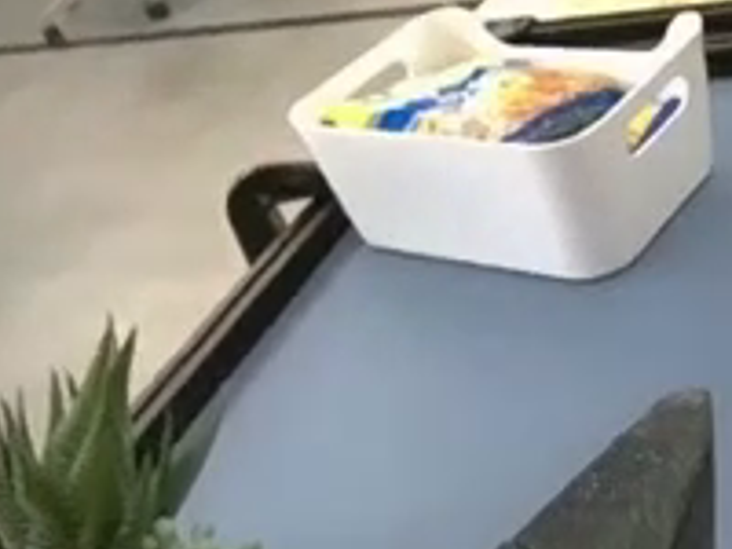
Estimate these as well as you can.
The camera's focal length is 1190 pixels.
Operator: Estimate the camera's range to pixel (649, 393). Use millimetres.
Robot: 486
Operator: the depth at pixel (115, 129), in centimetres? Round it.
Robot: 340
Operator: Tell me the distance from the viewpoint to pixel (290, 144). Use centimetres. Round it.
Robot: 297
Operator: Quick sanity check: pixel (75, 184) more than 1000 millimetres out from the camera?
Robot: yes
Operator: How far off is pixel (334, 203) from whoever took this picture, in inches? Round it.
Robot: 27
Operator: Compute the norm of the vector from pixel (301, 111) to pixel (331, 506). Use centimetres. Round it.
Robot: 23
